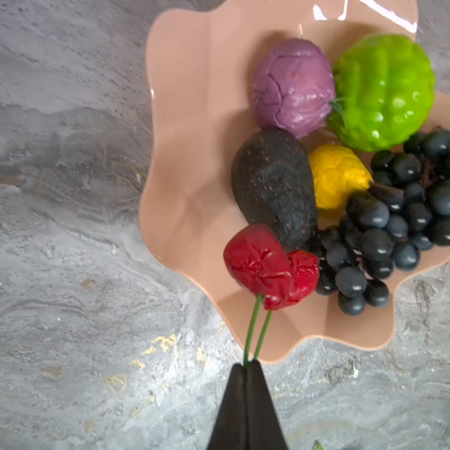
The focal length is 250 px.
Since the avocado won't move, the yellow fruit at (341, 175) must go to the left in the image to meet it.
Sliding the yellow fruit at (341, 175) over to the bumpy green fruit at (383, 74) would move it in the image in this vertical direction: up.
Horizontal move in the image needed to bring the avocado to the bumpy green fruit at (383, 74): right.
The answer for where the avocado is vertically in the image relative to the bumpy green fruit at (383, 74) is down.
